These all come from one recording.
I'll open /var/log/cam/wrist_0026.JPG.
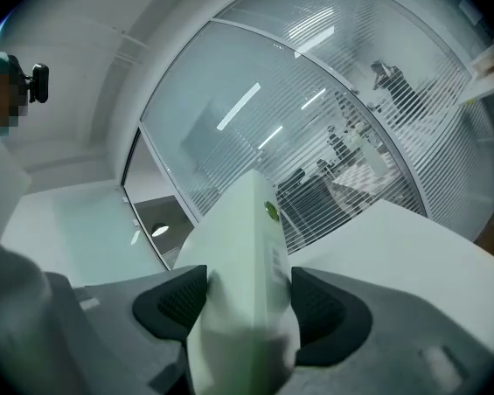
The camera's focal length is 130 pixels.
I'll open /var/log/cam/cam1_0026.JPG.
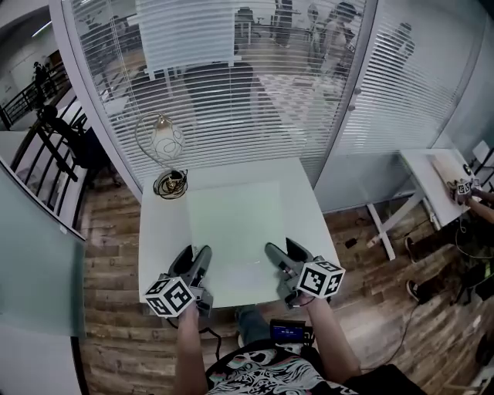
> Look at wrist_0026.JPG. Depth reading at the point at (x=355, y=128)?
The camera sees the point at (x=355, y=128) at a depth of 40.6 cm.
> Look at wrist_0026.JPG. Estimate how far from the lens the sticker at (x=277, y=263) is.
The distance between the lens and the sticker at (x=277, y=263) is 8.1 cm.
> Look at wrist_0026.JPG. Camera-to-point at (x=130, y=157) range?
From where the picture was taken, the point at (x=130, y=157) is about 111.6 cm away.
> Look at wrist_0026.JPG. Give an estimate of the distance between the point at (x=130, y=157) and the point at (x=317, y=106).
The distance of the point at (x=130, y=157) from the point at (x=317, y=106) is about 166.1 cm.
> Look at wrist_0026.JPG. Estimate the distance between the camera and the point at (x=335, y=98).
The point at (x=335, y=98) has a depth from the camera of 40.6 cm.
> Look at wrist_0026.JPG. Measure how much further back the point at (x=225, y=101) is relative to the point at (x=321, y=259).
The distance from the camera to the point at (x=225, y=101) minus the distance to the point at (x=321, y=259) comes out to 20.2 cm.
